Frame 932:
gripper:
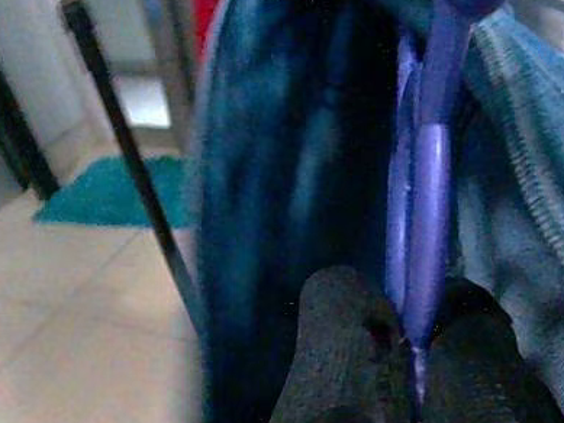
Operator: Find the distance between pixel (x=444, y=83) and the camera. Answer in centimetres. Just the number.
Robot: 7.4
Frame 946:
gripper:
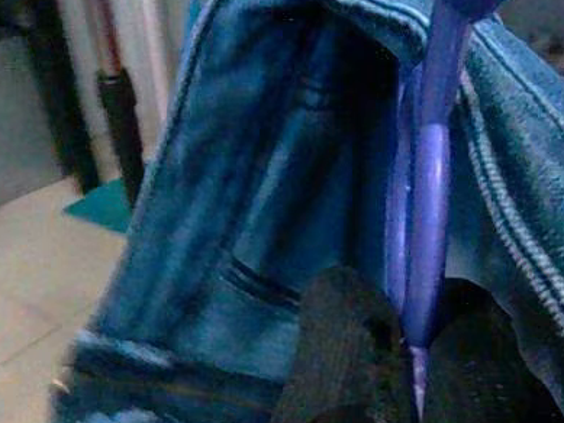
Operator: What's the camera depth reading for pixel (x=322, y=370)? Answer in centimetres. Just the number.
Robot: 6.8
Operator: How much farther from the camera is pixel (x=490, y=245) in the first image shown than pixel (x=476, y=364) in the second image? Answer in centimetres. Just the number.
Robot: 3.4
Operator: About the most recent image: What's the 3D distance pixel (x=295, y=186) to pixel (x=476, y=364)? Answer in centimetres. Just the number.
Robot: 8.8
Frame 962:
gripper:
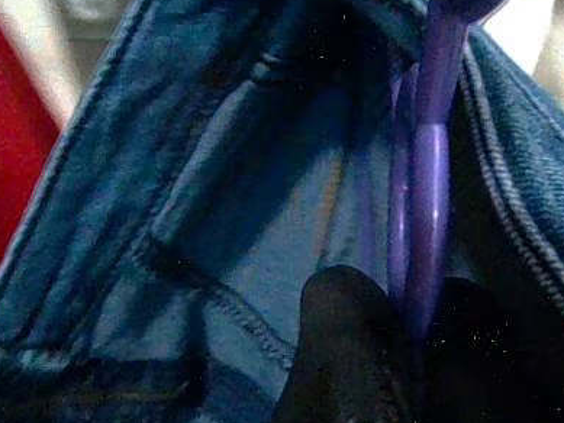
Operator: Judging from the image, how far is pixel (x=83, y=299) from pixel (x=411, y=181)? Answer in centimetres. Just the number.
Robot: 8.3
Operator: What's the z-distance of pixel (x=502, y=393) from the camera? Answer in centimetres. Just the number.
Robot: 6.3
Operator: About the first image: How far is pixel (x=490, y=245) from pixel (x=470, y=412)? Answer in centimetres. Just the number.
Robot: 4.8
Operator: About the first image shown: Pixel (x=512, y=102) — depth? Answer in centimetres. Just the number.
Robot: 8.5
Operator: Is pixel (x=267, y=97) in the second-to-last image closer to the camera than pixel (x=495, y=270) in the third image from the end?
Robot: Nope
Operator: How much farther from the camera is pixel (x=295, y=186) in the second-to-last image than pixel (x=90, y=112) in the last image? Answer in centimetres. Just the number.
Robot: 3.8
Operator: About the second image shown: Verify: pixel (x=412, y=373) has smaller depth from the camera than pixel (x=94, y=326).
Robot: Yep
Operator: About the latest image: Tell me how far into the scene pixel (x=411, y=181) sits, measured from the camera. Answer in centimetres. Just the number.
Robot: 7.6
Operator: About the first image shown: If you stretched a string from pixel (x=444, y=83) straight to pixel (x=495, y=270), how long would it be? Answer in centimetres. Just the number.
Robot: 4.1
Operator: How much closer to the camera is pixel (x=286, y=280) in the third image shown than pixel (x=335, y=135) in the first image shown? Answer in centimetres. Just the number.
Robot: 2.0
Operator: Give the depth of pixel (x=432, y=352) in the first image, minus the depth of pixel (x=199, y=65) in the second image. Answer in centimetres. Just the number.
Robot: -5.8
